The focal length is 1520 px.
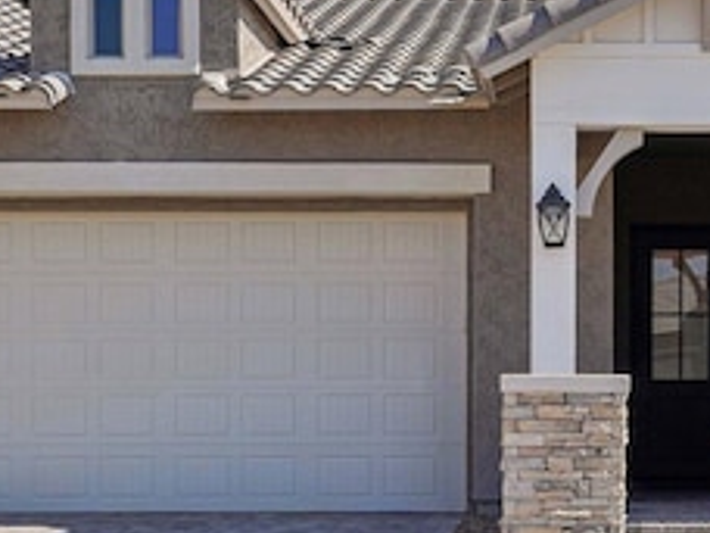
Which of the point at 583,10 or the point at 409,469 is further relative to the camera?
the point at 409,469

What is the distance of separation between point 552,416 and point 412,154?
3.79 meters

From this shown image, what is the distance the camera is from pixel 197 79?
12.6 meters

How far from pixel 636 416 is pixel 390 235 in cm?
319

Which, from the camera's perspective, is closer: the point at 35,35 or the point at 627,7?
the point at 627,7

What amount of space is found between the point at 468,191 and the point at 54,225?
3550 millimetres

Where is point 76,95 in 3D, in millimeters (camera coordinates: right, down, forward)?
(-2228, -1391, 12720)

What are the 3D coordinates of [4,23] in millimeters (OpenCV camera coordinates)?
(-3463, -2435, 15791)

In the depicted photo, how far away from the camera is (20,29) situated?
1536cm

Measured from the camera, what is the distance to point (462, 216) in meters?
12.6

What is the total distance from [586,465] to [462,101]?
3812 millimetres

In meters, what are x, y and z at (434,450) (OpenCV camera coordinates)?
(0.66, 1.52, 12.66)

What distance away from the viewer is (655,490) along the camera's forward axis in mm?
12950

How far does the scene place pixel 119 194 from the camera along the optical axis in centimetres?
1273

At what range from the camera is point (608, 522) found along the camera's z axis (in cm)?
888

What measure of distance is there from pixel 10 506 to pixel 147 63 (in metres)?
3.84

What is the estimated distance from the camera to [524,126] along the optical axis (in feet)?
39.6

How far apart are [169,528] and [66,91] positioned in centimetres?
357

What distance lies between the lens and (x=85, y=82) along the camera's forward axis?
1273 centimetres

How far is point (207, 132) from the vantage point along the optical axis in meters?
12.6
